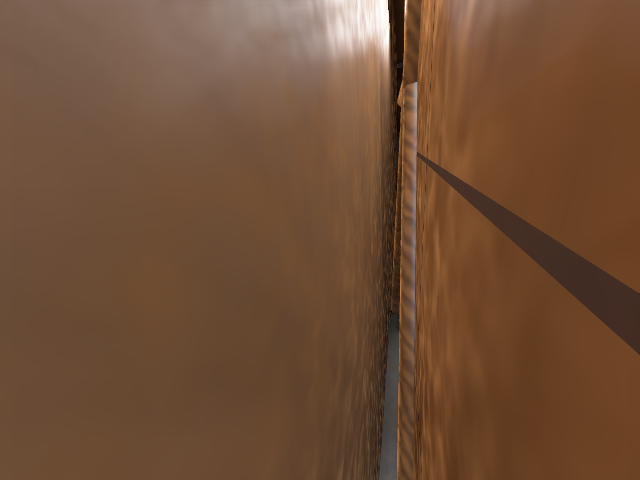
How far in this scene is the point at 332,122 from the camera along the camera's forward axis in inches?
11.38

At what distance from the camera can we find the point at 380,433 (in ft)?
3.886

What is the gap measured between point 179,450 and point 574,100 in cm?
16.8

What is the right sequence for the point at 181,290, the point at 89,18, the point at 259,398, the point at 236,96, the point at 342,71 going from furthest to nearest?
the point at 342,71, the point at 259,398, the point at 236,96, the point at 181,290, the point at 89,18

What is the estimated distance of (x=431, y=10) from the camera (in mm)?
381

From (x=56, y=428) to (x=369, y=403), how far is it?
31.83 inches

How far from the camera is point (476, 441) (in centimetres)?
13.0

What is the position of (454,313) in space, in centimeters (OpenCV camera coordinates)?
(10.4, 5.7, 18.8)

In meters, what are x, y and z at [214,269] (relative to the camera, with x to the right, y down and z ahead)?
(-0.048, 0.013, 0.109)

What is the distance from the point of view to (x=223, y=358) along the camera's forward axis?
0.379 feet

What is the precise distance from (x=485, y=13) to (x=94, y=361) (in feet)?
0.728

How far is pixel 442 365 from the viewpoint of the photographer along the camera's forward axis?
0.235m

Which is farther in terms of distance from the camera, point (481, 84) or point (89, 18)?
point (481, 84)

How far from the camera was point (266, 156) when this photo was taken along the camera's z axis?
0.491 ft

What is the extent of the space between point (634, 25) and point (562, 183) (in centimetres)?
3.2

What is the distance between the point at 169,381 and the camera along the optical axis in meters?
0.089

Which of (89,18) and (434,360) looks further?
(434,360)

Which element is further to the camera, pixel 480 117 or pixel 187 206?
pixel 480 117

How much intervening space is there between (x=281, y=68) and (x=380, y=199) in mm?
850

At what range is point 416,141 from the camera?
28.33 inches

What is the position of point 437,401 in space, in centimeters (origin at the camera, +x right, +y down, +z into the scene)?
(12.7, 17.5, 26.2)

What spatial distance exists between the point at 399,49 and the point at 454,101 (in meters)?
3.387

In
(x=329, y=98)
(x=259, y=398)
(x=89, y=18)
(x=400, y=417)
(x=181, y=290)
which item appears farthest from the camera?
(x=400, y=417)
